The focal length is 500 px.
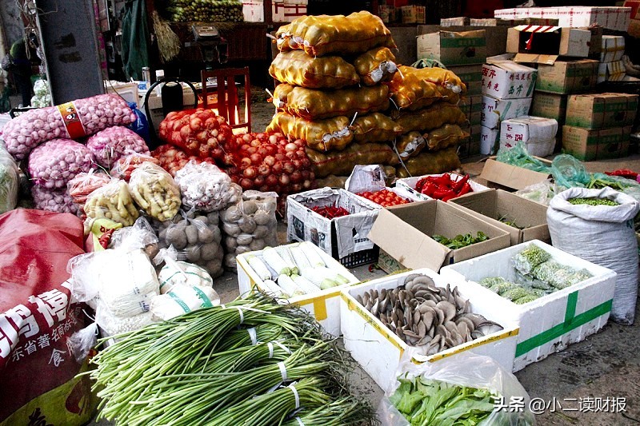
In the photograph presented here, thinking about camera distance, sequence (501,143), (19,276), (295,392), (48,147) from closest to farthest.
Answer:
(295,392) < (19,276) < (48,147) < (501,143)

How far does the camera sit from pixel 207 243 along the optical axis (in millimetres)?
3832

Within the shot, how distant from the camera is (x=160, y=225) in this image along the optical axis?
12.4 feet

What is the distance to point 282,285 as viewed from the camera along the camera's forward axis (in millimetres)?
3242

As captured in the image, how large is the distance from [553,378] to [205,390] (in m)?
2.10

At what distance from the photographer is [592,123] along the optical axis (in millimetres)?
6750

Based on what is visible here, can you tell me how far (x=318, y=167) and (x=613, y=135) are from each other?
4534mm

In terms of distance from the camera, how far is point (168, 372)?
1.76 metres

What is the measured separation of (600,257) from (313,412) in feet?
8.15

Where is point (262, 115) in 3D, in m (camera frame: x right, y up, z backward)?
(-1.16, 1.95, -10.04)

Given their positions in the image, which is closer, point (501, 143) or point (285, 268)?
point (285, 268)

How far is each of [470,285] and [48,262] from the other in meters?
2.37

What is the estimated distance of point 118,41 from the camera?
10.2 meters

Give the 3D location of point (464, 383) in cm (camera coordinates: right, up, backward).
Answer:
(59, -70, -207)

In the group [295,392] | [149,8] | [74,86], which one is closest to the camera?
[295,392]

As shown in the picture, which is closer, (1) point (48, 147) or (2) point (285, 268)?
(2) point (285, 268)

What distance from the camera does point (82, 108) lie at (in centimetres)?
421

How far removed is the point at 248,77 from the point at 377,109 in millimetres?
1768

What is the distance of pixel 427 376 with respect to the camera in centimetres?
217

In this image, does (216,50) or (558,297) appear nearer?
(558,297)

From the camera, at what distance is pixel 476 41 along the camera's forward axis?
6660 millimetres

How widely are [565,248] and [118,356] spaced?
113 inches

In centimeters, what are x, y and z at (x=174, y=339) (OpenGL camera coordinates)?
(-54, -47, -187)
